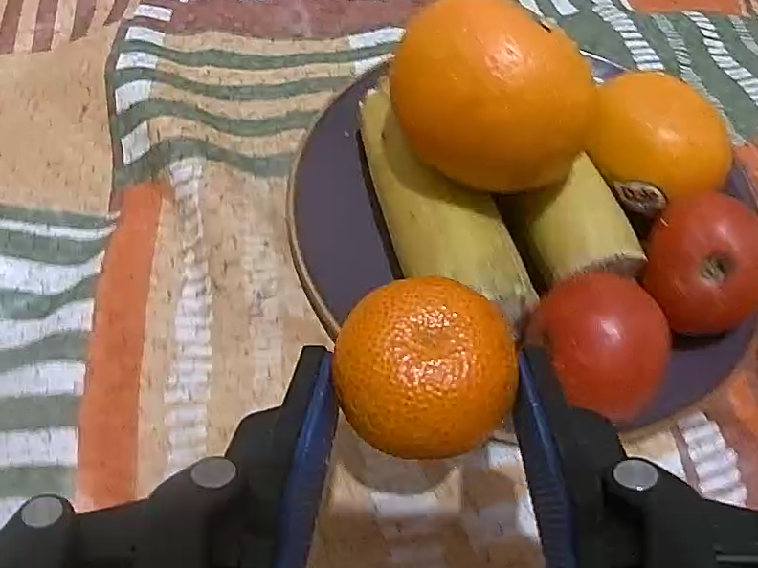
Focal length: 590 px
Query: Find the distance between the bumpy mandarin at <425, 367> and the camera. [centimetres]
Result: The camera is 10.1 cm from the bumpy mandarin at <425, 367>.
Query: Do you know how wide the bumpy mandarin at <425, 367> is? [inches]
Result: About 1.4 in.
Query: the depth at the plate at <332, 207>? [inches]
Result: I'd estimate 8.2 in.
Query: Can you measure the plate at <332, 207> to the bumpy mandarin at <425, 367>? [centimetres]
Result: roughly 11.6 cm
